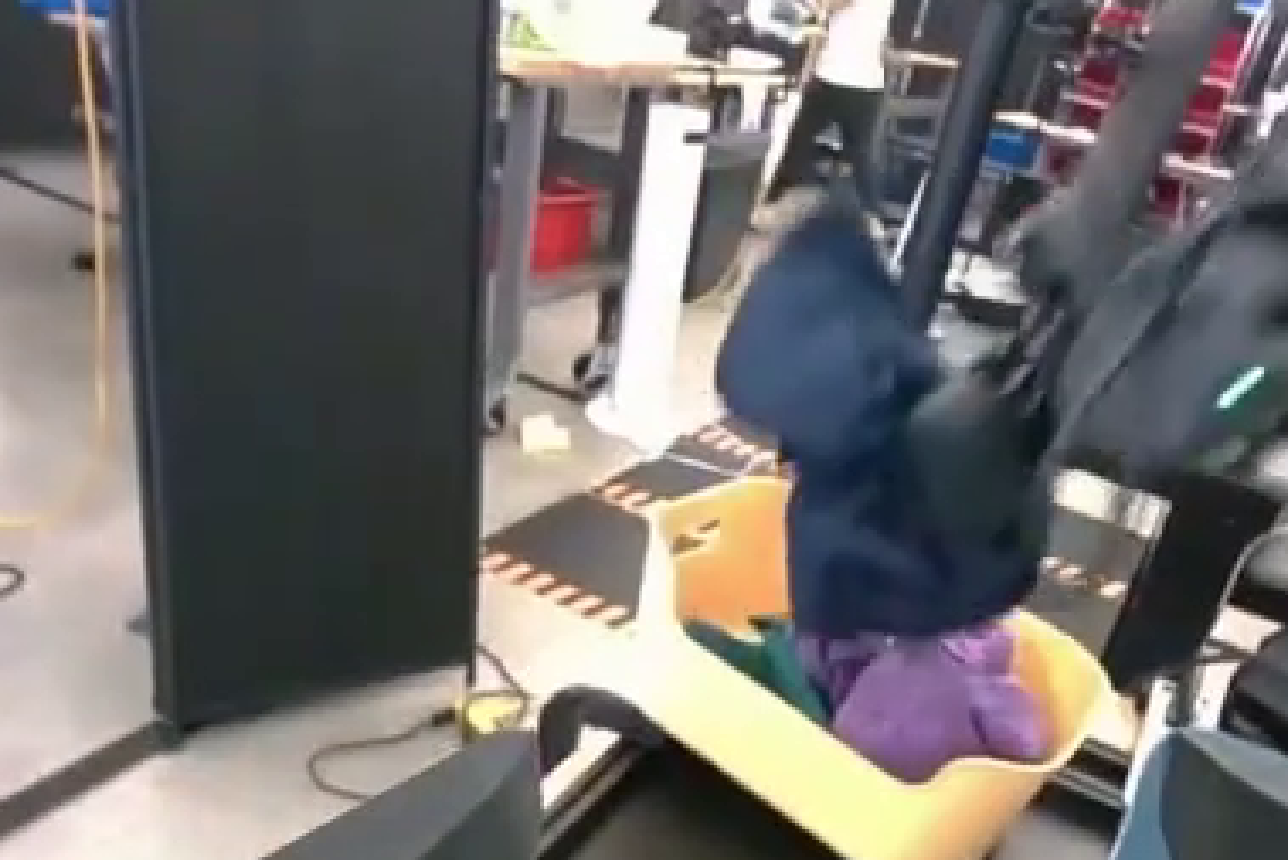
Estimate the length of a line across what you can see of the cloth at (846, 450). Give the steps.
Actual size ≈ 20.0 cm
Edge pixels: (758, 277), (940, 634)
Size in pixels = √((940 - 758)² + (634 - 277)²) = 401 px
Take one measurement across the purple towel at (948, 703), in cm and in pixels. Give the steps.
Actual size ≈ 10.6 cm
Edge pixels: (834, 710), (1031, 699)
Size in pixels = √((1031 - 834)² + (710 - 699)²) = 197 px
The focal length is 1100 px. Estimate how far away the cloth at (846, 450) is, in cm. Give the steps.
Distance = focal length · actual size / size in pixels = 1100 · 20.0 / 401 = 54.9 cm
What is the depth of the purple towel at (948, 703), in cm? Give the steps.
Distance = focal length · actual size / size in pixels = 1100 · 10.6 / 197 = 59.2 cm
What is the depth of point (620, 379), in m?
3.244
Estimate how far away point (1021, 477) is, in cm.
48.6
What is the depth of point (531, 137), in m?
2.774
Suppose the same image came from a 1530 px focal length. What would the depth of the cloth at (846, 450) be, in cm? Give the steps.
Distance = focal length · actual size / size in pixels = 1530 · 20.0 / 401 = 76.3 cm
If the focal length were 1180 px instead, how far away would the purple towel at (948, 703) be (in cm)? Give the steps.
Distance = focal length · actual size / size in pixels = 1180 · 10.6 / 197 = 63.5 cm
